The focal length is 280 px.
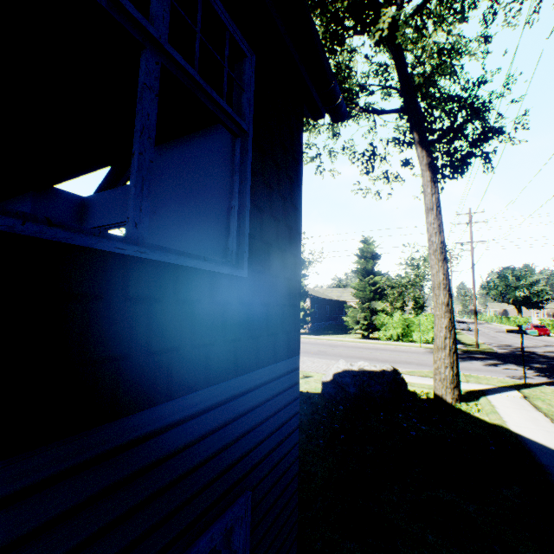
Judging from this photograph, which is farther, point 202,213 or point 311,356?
point 311,356

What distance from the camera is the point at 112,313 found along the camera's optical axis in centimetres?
133

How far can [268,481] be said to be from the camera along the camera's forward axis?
2.58 m

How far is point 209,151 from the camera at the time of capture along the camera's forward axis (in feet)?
13.5

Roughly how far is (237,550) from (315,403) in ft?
23.8

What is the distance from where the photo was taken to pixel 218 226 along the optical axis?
387 centimetres

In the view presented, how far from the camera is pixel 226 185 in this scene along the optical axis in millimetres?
3879

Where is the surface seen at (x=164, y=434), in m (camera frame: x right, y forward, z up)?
(-0.64, 1.57, -0.90)

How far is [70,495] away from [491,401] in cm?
1196

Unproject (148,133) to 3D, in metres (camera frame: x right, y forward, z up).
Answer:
(-0.73, 1.58, 0.82)

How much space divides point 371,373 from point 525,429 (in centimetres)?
398

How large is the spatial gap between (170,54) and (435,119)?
54.9 feet

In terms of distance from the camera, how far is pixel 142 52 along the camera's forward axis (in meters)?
1.61

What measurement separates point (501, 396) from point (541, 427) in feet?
9.46

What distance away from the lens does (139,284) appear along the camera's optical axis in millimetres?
1463

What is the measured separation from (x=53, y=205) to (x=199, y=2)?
7.27m

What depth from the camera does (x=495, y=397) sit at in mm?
9727

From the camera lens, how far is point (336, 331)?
37812 millimetres

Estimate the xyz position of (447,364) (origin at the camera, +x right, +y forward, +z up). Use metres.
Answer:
(5.79, 9.43, -2.99)

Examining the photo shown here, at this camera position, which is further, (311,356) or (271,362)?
(311,356)

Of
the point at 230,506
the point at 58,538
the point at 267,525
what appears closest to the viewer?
the point at 58,538

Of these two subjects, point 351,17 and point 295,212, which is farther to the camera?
point 351,17

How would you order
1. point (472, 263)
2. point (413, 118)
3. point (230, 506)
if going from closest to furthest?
1. point (230, 506)
2. point (413, 118)
3. point (472, 263)
